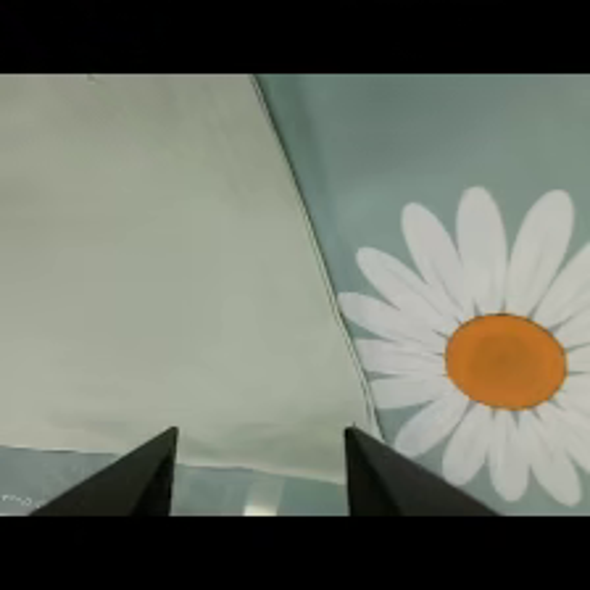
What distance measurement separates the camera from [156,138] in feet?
0.701

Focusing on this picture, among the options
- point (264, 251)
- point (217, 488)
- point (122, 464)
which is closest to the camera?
point (122, 464)

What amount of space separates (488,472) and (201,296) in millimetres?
131

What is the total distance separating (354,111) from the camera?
0.586ft

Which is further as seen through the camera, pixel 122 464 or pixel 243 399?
pixel 243 399

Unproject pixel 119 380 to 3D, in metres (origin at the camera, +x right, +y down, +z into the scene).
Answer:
(-0.067, 0.026, 0.299)

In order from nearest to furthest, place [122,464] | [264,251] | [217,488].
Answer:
[122,464], [264,251], [217,488]

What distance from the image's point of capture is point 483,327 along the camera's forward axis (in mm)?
199

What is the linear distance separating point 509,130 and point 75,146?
0.506 ft

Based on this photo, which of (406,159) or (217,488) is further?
(217,488)

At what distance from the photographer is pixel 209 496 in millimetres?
319

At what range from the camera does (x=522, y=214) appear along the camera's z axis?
0.571ft

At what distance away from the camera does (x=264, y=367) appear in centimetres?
25.3

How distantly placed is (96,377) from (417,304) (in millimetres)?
172

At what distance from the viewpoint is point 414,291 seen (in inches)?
8.00

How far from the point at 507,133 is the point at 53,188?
17.3cm

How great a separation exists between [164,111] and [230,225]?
0.045 meters

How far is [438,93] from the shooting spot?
166 mm

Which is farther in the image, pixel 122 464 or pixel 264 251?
pixel 264 251

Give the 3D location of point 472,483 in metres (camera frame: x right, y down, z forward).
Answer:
(0.085, 0.061, 0.237)

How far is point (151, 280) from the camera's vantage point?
253mm

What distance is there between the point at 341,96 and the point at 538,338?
98 mm

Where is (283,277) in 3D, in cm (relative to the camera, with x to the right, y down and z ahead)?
(1.0, -1.9, 22.4)
